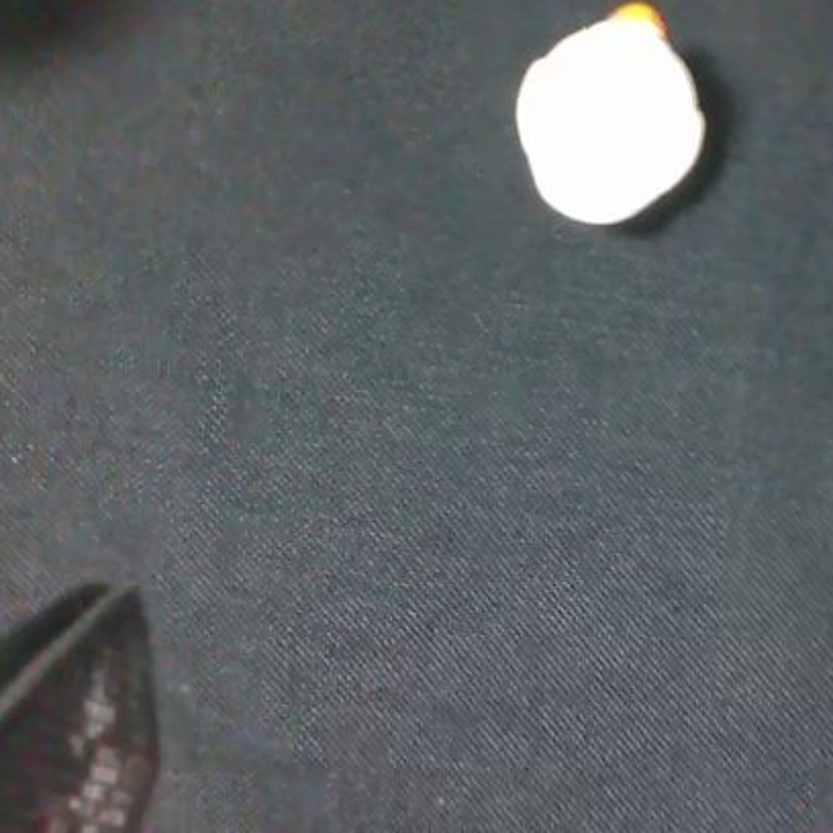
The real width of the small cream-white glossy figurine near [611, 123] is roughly 4.6 cm.
